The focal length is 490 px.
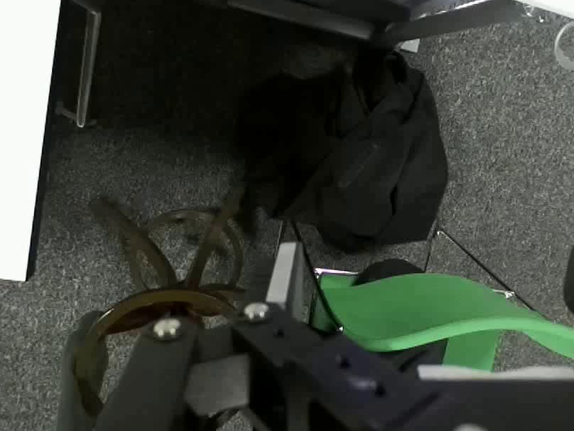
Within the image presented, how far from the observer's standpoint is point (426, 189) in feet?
4.281

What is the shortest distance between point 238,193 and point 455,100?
0.741m

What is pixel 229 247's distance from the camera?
54.51 inches

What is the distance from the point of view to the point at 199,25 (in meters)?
1.242

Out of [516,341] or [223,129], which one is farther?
[516,341]

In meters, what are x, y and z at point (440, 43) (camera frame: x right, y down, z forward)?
(0.465, -0.519, 1.416)

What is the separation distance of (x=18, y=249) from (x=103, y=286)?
0.824 metres

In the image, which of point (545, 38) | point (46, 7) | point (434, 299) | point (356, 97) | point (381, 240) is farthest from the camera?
point (545, 38)

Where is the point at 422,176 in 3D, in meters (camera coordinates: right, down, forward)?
(0.367, -0.106, 1.279)

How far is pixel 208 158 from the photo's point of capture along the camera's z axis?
133.5cm

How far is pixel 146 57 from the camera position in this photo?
1.247 m

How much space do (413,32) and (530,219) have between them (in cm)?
89.2

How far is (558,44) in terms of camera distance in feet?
4.861

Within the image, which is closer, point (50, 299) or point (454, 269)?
point (50, 299)

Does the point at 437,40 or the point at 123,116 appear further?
the point at 437,40

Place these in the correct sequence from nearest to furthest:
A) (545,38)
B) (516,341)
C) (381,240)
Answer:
(381,240), (545,38), (516,341)

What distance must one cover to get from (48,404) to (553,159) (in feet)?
5.744

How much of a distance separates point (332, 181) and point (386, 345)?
62.0cm

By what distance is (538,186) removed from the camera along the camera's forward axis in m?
1.612

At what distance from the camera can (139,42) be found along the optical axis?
4.055 ft

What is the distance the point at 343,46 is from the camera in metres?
1.304

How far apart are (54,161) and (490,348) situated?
1160 mm

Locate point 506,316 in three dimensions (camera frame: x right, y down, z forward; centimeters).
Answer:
(32.7, 15.2, 69.9)
